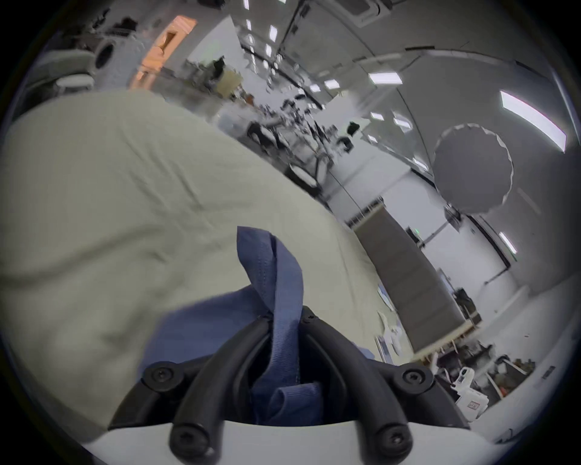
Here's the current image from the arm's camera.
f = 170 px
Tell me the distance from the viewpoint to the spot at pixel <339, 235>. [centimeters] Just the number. 102.0
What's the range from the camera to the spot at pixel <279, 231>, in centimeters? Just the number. 53.3
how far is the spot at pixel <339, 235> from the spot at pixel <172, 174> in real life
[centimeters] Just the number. 90.7
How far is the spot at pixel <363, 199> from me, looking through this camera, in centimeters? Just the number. 297.8
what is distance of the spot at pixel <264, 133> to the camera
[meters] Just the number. 3.314
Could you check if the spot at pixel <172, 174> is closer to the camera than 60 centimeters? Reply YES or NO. YES
